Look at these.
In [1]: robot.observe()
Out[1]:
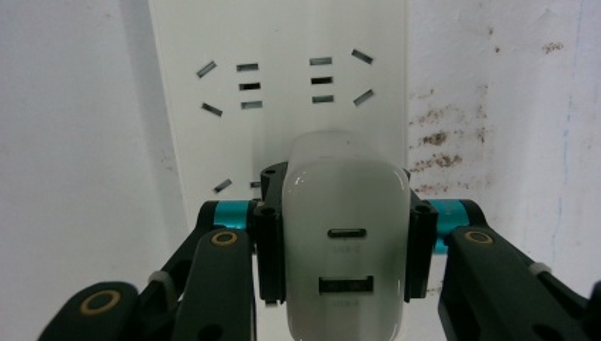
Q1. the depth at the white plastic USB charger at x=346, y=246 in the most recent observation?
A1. 76 millimeters

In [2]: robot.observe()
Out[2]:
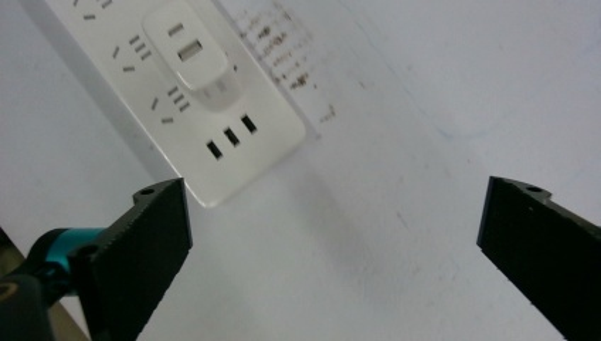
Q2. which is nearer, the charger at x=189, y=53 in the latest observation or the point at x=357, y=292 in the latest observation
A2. the charger at x=189, y=53 in the latest observation

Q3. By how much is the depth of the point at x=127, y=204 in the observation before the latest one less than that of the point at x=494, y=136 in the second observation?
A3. 89 millimeters

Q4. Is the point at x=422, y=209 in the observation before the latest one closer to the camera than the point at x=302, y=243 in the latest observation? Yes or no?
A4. yes

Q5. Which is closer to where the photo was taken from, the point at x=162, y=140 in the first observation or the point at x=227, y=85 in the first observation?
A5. the point at x=227, y=85 in the first observation

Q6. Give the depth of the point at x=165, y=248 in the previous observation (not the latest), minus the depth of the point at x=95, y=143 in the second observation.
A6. -71 millimeters

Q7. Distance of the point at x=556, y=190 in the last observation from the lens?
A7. 238 millimeters

